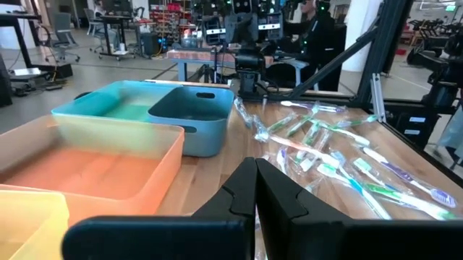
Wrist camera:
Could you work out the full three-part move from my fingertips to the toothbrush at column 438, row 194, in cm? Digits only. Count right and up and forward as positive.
30.0, -15.4, 20.2

